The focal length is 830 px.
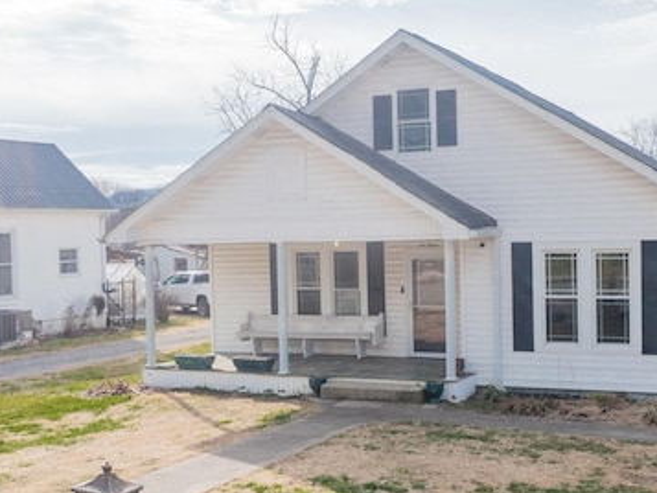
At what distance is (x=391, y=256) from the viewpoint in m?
15.5

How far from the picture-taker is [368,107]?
15.5 m

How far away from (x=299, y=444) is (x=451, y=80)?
714cm

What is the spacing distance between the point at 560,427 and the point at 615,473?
237cm

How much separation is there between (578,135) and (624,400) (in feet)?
13.9

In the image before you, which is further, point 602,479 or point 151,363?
point 151,363

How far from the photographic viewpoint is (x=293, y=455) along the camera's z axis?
10.0 m

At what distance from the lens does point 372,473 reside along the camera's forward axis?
9083 mm

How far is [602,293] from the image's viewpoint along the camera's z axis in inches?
510

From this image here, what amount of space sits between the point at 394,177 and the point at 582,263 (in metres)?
3.34

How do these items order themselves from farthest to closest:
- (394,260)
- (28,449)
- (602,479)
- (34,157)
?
(34,157), (394,260), (28,449), (602,479)

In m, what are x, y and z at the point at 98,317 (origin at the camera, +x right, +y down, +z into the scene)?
(-6.89, 2.15, 26.07)

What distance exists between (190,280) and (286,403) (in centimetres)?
1883

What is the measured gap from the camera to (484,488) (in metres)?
8.40

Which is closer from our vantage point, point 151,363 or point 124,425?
point 124,425

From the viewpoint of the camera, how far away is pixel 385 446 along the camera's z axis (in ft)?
33.9

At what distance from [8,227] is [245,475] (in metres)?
16.8

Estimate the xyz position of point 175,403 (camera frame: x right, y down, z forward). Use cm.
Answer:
(-246, 257, 1386)

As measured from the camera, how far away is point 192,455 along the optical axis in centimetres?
1024

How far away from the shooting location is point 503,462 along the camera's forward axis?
940cm

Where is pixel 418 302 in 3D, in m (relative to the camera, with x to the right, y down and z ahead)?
(1.68, 1.04, 15.36)

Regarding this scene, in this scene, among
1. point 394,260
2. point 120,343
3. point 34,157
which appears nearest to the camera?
point 394,260

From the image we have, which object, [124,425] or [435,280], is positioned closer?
[124,425]
